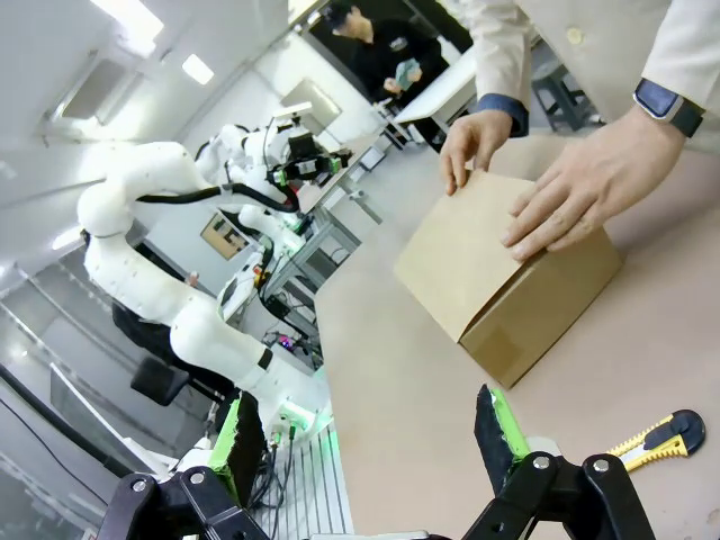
Question: What depth does the camera see point (71, 25) at (cm)?
Answer: roughly 148.4 cm

Question: How far away does the box near (467, 270) sit from the point where this was shot (cm)?
Answer: roughly 41.4 cm

Question: What is the distance between the camera and point (91, 420) (cm)?
Answer: roughly 73.8 cm

Question: Farther one, point (53, 321) or point (152, 466)?
Answer: point (53, 321)

Question: For this image, determine the depth of point (81, 74). Answer in cm.
Answer: roughly 194.6 cm

Question: What is the distance between the camera and point (489, 334) (cm)?
Answer: roughly 37.1 cm

